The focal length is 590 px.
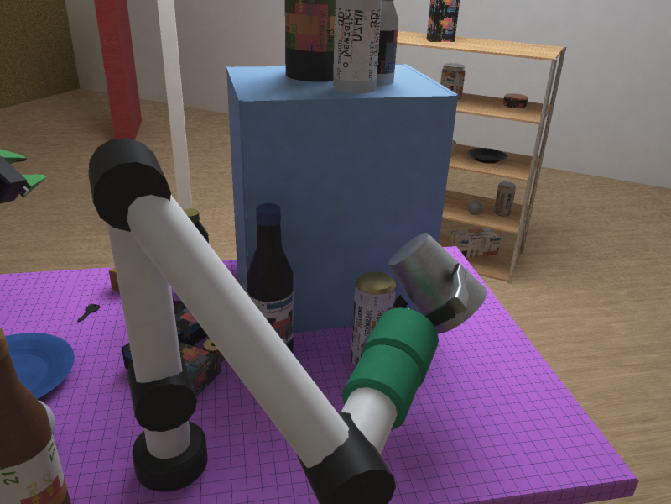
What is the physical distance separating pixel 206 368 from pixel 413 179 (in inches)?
14.68

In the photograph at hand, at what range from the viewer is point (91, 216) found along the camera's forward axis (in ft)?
8.724

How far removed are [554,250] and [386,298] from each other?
197.0cm

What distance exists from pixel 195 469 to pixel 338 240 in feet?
1.153

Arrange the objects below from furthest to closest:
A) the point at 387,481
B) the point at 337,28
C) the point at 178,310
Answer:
the point at 178,310, the point at 337,28, the point at 387,481

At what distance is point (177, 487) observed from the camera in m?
0.621

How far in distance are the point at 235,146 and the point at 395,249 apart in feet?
0.893

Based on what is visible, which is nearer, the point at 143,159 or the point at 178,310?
the point at 143,159

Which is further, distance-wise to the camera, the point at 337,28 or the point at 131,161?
the point at 337,28

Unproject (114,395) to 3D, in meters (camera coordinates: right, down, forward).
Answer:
(-0.283, 0.183, 0.750)

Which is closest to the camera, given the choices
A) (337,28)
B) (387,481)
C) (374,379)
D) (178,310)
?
(387,481)

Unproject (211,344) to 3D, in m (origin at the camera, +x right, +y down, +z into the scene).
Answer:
(-0.172, 0.129, 0.817)

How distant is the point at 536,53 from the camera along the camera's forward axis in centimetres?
195.1

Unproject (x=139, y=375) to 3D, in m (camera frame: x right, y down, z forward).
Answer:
(-0.190, 0.119, 0.569)

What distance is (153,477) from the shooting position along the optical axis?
0.611 meters

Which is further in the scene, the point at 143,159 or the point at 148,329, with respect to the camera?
the point at 148,329

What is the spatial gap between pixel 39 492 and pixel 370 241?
49.7cm

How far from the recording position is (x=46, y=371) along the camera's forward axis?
2.558 ft

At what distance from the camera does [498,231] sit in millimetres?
2661

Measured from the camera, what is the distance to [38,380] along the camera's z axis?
30.11 inches

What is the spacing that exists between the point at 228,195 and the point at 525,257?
4.725 ft

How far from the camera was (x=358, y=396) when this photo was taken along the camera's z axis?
51.1 cm

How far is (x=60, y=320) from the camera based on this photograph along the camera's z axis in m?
0.888
